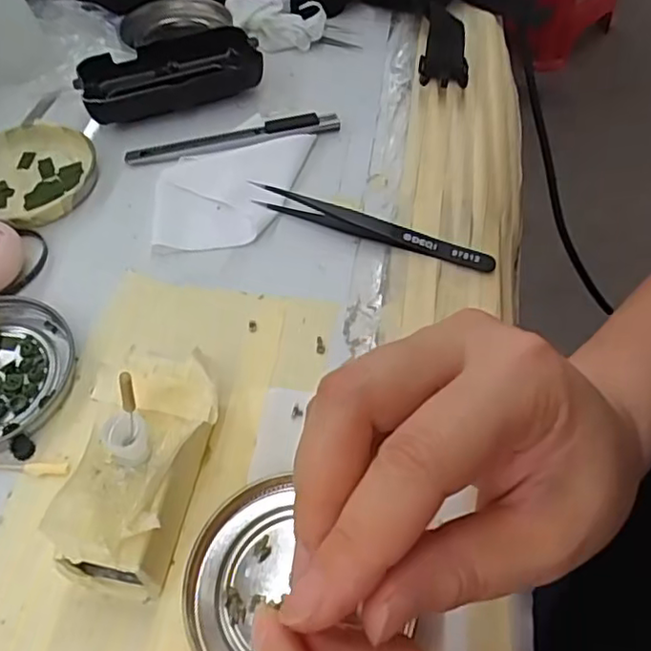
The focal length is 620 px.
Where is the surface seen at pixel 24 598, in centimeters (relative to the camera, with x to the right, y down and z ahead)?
(-10.8, 9.8, 22.5)

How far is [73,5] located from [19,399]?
0.313 m

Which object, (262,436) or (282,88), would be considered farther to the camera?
(282,88)

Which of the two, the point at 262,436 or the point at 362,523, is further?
the point at 262,436

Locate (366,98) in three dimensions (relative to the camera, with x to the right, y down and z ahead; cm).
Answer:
(2.6, -14.5, 39.4)

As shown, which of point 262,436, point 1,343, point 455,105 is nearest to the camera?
point 262,436

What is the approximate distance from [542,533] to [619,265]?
1.685 metres

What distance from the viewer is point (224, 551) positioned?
9.15 inches

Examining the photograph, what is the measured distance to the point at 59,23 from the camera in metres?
0.434

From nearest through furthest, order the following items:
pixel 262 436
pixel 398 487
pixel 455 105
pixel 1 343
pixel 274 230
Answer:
pixel 398 487 → pixel 262 436 → pixel 1 343 → pixel 274 230 → pixel 455 105

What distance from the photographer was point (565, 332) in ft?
4.830

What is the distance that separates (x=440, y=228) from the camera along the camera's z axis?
318mm

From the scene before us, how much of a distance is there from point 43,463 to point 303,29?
324 millimetres

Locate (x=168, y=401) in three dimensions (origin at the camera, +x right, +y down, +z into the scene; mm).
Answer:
(-59, 28, 232)

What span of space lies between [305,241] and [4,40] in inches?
9.80

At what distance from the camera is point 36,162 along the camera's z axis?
1.187ft

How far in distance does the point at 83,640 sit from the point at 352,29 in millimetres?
397

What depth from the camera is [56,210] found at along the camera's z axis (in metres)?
0.330

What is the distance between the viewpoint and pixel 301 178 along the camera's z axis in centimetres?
33.7

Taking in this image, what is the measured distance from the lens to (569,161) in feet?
4.926

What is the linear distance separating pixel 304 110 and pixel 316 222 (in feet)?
0.330

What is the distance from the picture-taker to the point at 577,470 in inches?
6.50
